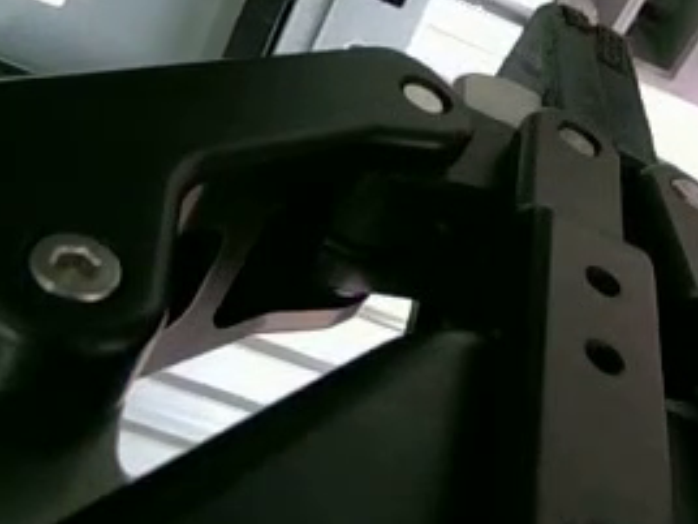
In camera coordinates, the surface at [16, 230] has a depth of 0.079 meters.
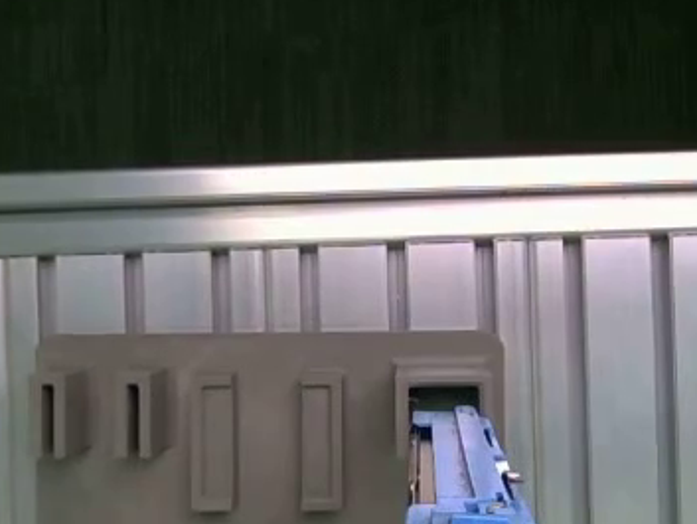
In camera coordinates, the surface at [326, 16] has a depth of 1.197 meters.
